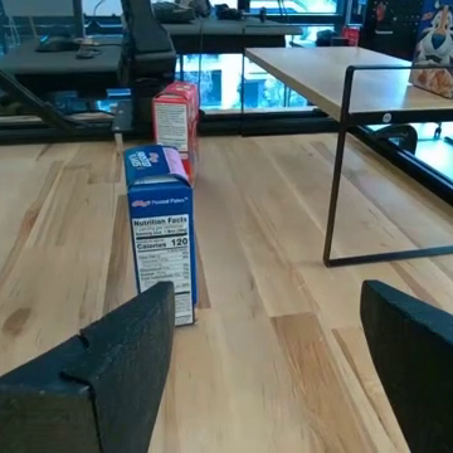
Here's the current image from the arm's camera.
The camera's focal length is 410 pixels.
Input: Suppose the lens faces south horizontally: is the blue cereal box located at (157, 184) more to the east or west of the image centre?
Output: east
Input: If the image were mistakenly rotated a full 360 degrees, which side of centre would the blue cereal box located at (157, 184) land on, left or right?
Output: left
